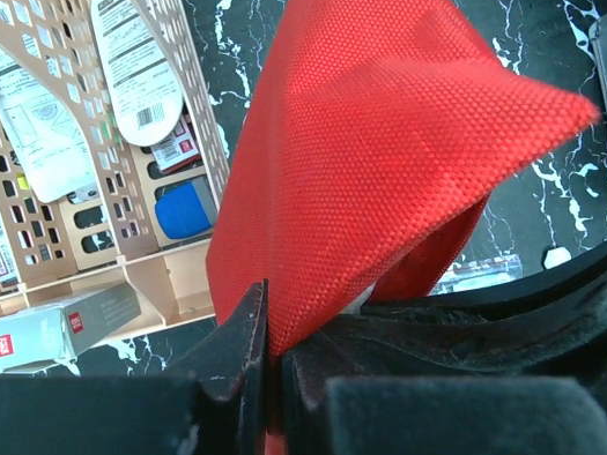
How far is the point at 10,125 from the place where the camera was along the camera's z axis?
0.359m

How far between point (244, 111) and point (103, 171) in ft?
0.444

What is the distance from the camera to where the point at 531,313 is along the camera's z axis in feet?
0.348

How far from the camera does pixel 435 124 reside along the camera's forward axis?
0.284ft

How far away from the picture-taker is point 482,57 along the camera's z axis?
101 mm

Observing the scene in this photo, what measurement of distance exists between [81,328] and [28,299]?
6.8cm

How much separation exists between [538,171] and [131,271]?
35.0 cm

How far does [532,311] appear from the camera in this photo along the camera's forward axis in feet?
0.376

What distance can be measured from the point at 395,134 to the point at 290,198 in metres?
0.029

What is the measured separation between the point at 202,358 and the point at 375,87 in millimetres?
68

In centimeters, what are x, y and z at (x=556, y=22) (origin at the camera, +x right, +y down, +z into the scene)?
(21.6, -17.5, 39.7)

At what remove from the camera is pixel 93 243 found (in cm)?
41.2

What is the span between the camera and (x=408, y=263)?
0.492 ft

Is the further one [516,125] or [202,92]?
[202,92]

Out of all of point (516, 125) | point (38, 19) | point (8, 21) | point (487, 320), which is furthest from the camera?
point (38, 19)

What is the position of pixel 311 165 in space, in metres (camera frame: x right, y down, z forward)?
(0.002, -0.014, 0.106)

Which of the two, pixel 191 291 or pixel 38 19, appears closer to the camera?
pixel 38 19

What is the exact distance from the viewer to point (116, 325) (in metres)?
0.338

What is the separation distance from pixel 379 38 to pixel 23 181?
35.9cm

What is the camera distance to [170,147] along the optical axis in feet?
1.265

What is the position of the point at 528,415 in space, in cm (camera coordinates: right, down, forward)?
(1.6, 1.3, 3.2)

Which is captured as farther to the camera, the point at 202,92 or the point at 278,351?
the point at 202,92

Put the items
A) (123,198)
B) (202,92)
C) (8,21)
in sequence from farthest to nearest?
(202,92), (123,198), (8,21)
